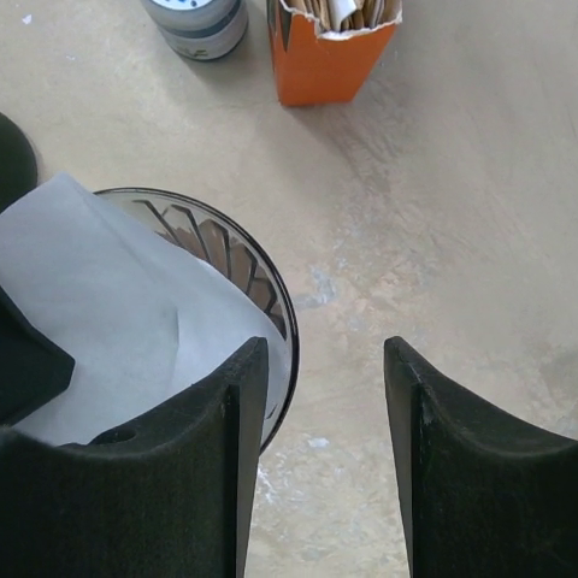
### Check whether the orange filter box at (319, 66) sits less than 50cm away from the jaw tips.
Yep

